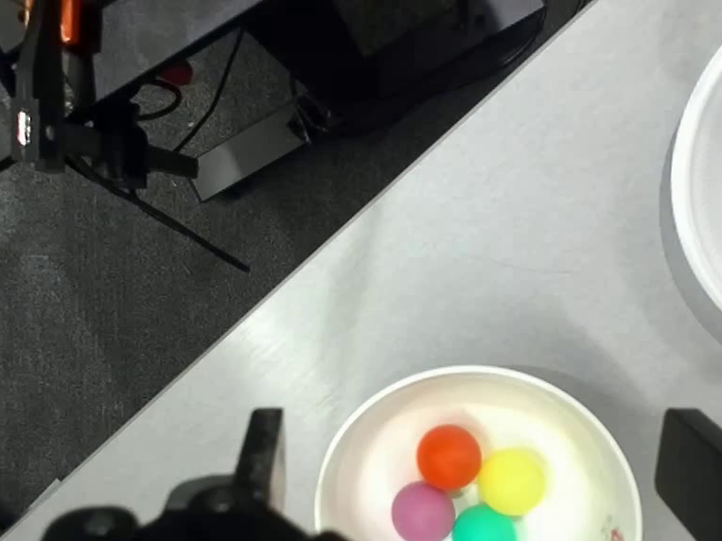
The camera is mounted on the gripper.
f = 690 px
Operator: I'd like to know the width of the yellow ball seen at (509, 476). Tell me briefly.
Robot: Edge to edge, the yellow ball seen at (509, 476) spans 3.9 centimetres.
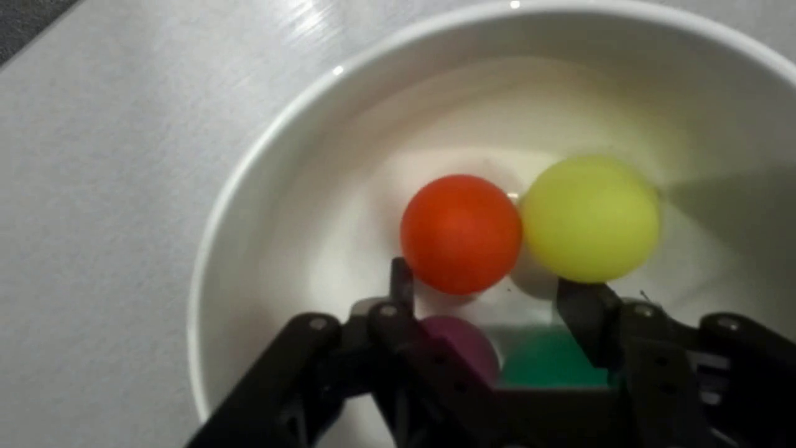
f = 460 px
Operator: I'd like to know the width of the red-orange ball seen at (460, 221). Tell me briefly.
Robot: Edge to edge, the red-orange ball seen at (460, 221) spans 4.0 centimetres.
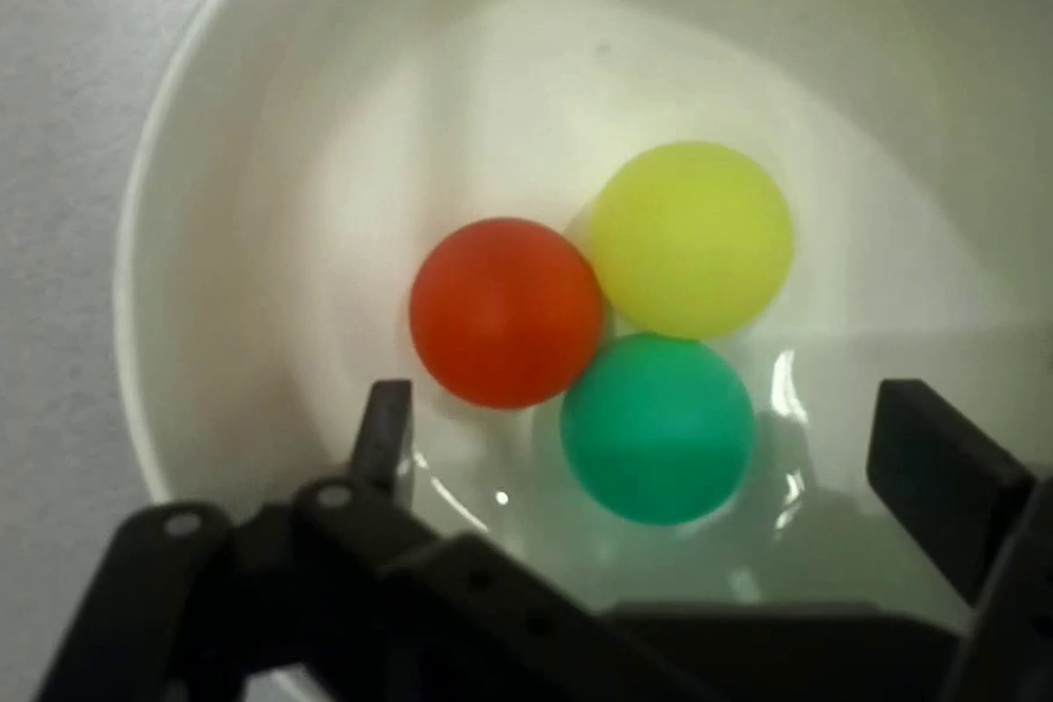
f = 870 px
Operator: I'd like to know the width of the red ball seen at (507, 306). Tell me briefly.
Robot: Edge to edge, the red ball seen at (507, 306) spans 3.8 centimetres.
